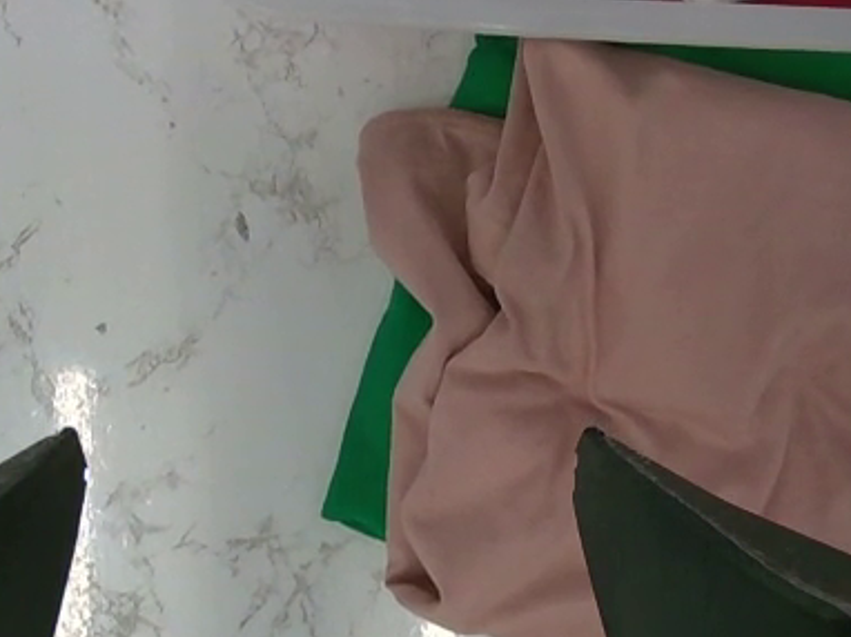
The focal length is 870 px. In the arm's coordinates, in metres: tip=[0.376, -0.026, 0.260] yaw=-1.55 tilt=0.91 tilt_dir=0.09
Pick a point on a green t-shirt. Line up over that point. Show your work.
Green t-shirt: pixel (375, 446)
Spot straight below the gripper: (374, 404)
Error right in the image ≈ 0.001 m
Error up in the image ≈ -0.018 m
Image right, in the arm's axes = (cos(yaw), sin(yaw)) = (cos(-1.55), sin(-1.55)) = (0.021, -1.000)
Image up, in the arm's axes = (-sin(yaw), cos(yaw)) = (1.000, 0.021)
Move = error right · image right + error up · image up = 0.001 · (0.021, -1.000) + (-0.018) · (1.000, 0.021) = (-0.018, -0.001) m
Goal = tip + move = (0.376, -0.026) + (-0.018, -0.001) = (0.358, -0.027) m
Distance to move = √((-0.018)² + (-0.001)²) = 0.018 m
Already lined up (within 0.02 m)? 0.018 < 0.02, so yes
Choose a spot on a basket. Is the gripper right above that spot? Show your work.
Basket: pixel (520, 16)
Spot straight below the gripper: (374, 404)
Error right in the image ≈ 0.052 m
Error up in the image ≈ 0.131 m
Image right, in the arm's axes = (cos(yaw), sin(yaw)) = (cos(-1.55), sin(-1.55)) = (0.021, -1.000)
Image up, in the arm's axes = (-sin(yaw), cos(yaw)) = (1.000, 0.021)
Move = error right · image right + error up · image up = 0.052 · (0.021, -1.000) + 0.131 · (1.000, 0.021) = (0.132, -0.049) m
Goal = tip + move = (0.376, -0.026) + (0.132, -0.049) = (0.508, -0.075) m
Distance to move = √(0.132² + (-0.049)²) = 0.141 m
Lined up (within 0.02 m)? 0.141 ≥ 0.02, so no
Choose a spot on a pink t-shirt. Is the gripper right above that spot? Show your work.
Pink t-shirt: pixel (698, 312)
Spot straight below the gripper: (374, 404)
Error right in the image ≈ 0.118 m
Error up in the image ≈ 0.035 m
Image right, in the arm's axes = (cos(yaw), sin(yaw)) = (cos(-1.55), sin(-1.55)) = (0.021, -1.000)
Image up, in the arm's axes = (-sin(yaw), cos(yaw)) = (1.000, 0.021)
Move = error right · image right + error up · image up = 0.118 · (0.021, -1.000) + 0.035 · (1.000, 0.021) = (0.037, -0.117) m
Goal = tip + move = (0.376, -0.026) + (0.037, -0.117) = (0.413, -0.143) m
Distance to move = √(0.037² + (-0.117)²) = 0.123 m
Lined up (within 0.02 m)? 0.123 ≥ 0.02, so no
